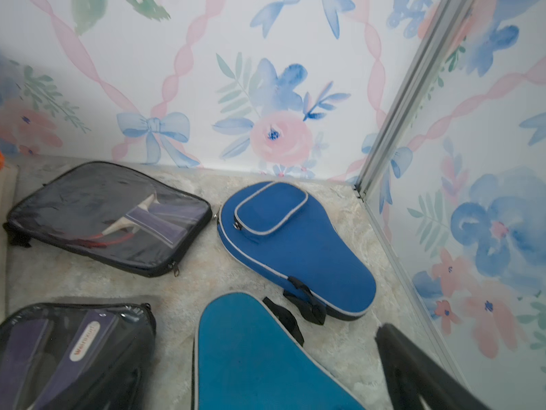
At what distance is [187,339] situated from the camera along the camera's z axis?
310 mm

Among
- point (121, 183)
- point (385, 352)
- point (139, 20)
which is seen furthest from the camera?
point (121, 183)

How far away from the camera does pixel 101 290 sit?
33.9cm

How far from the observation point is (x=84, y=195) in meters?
0.43

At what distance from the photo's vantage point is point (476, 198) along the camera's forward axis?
0.34 m

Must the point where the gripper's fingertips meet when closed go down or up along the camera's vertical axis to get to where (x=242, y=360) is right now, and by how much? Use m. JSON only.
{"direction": "down", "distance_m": 0.123}

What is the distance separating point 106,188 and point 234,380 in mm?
399

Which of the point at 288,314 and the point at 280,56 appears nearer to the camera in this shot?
the point at 288,314

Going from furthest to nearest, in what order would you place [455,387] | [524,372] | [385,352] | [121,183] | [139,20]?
[121,183] → [139,20] → [524,372] → [385,352] → [455,387]

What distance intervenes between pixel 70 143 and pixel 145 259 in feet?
1.03

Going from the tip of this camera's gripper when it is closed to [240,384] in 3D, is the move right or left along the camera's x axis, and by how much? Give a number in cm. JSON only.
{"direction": "left", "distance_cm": 3.7}

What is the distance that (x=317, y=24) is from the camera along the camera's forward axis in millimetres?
380

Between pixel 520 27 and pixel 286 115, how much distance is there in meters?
0.35

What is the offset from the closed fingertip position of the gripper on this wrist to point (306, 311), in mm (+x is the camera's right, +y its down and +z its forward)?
(50, 101, 254)

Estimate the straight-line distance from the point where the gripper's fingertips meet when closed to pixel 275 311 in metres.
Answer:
0.27

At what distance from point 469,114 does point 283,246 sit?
356mm

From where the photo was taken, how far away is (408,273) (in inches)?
17.72

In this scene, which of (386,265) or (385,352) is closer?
(385,352)

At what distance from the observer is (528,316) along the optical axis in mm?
276

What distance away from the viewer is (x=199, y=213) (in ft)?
1.43

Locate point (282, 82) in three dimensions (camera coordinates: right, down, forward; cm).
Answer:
(1.8, -21.2, 42.8)

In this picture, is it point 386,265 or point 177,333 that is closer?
point 177,333

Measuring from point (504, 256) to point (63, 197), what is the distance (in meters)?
0.70

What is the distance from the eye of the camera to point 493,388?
303 millimetres

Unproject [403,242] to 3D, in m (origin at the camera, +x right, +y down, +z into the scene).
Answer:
(0.267, 0.072, 0.470)

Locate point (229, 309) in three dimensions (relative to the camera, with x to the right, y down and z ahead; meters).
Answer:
(-0.060, 0.132, 0.311)

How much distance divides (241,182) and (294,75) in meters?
0.24
